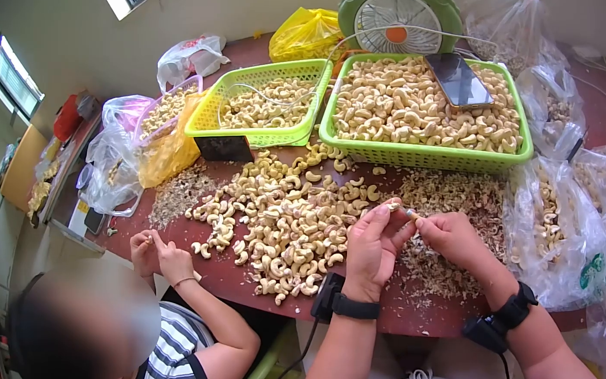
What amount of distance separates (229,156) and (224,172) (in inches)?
2.15

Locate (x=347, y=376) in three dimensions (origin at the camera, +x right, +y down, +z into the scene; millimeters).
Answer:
(47, 238, 274)

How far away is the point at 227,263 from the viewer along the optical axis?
1.530 feet

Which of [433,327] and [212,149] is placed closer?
[433,327]

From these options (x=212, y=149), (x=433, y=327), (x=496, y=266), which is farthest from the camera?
(x=212, y=149)

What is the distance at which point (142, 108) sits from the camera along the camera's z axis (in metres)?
0.85

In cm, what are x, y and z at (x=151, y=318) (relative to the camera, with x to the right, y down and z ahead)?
(-27.3, 21.2, 36.7)

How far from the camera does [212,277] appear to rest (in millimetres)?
467

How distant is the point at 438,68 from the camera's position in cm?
50.3

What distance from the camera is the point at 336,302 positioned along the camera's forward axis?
1.056ft

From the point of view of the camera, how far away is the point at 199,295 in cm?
39.7

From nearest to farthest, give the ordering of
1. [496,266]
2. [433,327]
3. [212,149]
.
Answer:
[496,266]
[433,327]
[212,149]

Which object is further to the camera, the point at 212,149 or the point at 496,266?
the point at 212,149

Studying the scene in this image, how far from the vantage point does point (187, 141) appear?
611mm

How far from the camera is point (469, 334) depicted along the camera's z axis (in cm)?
25.8

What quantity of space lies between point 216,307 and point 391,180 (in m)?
0.37

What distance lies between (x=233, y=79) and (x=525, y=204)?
0.74 metres

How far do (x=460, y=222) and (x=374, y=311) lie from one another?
6.33 inches

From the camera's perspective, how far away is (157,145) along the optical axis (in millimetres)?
672

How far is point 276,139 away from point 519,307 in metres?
0.52

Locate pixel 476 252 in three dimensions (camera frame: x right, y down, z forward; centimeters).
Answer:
(20.9, 7.6, 26.6)

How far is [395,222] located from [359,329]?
158 mm
